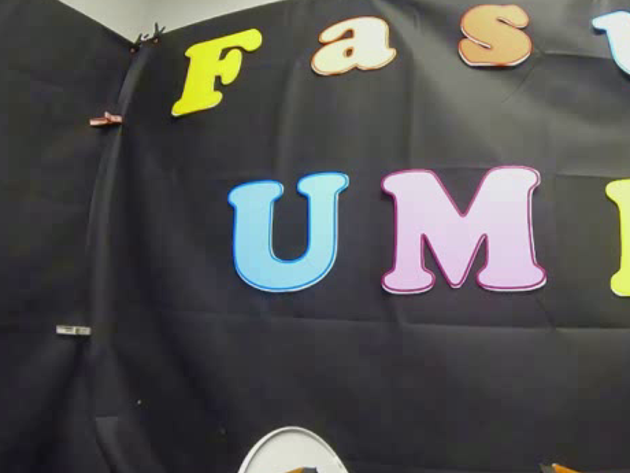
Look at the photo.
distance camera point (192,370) approximately 1.106 metres
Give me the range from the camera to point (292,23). approximately 1.309 metres
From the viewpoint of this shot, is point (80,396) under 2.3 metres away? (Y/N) Y
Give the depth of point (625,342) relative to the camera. approximately 0.740 metres
